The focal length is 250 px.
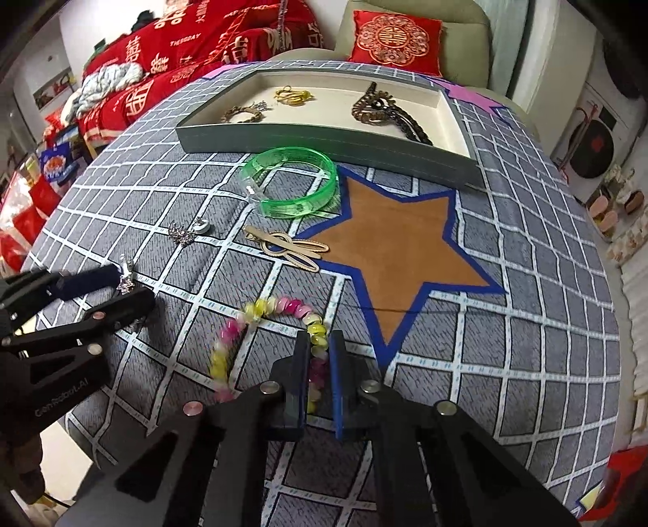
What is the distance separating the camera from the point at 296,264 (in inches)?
5.95

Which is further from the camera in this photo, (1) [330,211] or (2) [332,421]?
(1) [330,211]

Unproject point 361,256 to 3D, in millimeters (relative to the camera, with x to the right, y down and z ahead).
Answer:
(27, -13, 153)

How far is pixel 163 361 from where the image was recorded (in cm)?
12.1

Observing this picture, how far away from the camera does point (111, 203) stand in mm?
194

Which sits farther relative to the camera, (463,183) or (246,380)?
(463,183)

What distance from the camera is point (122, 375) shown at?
0.115 metres

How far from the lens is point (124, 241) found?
167 millimetres

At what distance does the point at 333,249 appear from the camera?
0.156m

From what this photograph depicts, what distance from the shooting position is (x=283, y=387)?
0.263 feet

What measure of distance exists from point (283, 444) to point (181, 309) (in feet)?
0.322

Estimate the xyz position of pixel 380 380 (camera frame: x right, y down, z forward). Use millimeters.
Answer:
(32, 53, 118)

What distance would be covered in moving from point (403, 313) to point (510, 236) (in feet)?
0.426

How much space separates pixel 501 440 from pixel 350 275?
0.467 ft

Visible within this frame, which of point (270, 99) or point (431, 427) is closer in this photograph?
point (431, 427)

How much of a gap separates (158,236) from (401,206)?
19.0 centimetres

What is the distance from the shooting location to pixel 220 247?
0.158 meters

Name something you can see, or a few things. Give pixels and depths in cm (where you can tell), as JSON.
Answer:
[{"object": "green bangle", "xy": [295, 182]}, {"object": "silver clip", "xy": [126, 279], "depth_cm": 14.5}, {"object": "button", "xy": [202, 228], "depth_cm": 16.1}, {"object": "gold hair clip", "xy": [287, 247], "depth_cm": 15.5}]
